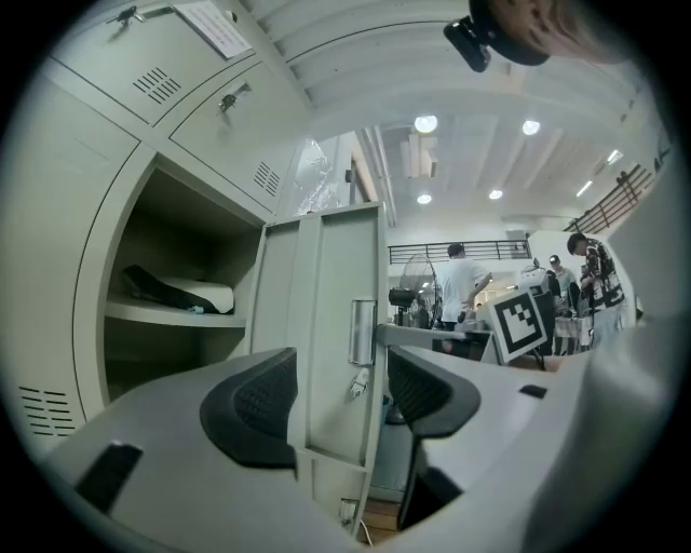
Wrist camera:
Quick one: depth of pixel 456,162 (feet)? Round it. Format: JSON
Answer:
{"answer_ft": 12}
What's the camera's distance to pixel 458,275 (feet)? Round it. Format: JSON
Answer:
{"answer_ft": 5}
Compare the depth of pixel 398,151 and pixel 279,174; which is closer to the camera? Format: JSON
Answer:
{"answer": "pixel 279,174"}
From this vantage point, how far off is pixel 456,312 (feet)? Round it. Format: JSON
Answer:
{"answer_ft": 5}
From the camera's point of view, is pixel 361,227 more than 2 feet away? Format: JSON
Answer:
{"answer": false}
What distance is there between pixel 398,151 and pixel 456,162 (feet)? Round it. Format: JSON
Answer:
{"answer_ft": 6}
